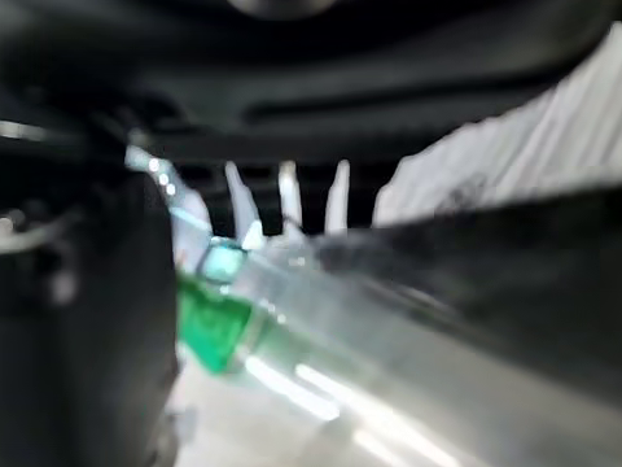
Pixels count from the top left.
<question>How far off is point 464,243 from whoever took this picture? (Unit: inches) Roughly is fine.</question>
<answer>Maybe 7 inches.</answer>
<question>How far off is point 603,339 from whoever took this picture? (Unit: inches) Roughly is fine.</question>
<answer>Maybe 5 inches.</answer>
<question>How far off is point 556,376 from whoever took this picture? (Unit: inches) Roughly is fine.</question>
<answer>Maybe 5 inches.</answer>
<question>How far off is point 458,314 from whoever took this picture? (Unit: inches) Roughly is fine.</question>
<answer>Maybe 7 inches.</answer>
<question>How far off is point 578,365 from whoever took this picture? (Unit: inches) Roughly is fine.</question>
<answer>Maybe 5 inches.</answer>
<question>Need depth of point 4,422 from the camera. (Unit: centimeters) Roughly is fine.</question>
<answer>7 centimeters, roughly.</answer>
